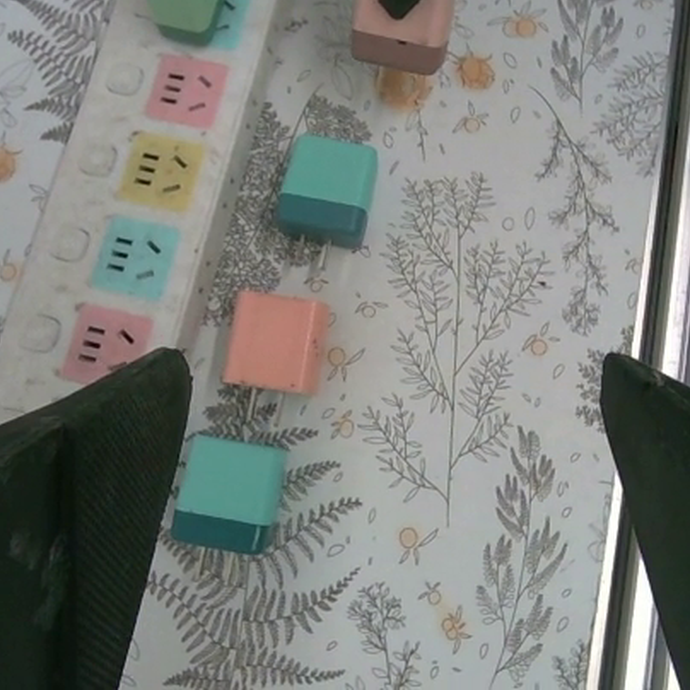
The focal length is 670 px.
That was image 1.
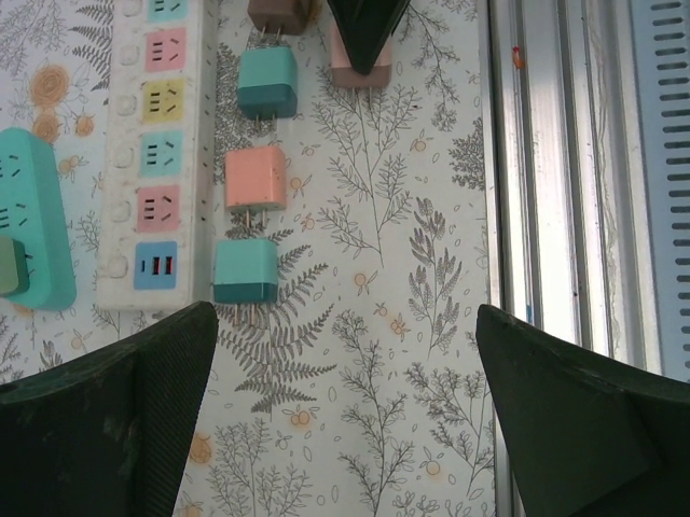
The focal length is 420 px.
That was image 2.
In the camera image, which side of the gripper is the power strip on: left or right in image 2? left
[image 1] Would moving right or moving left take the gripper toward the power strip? left
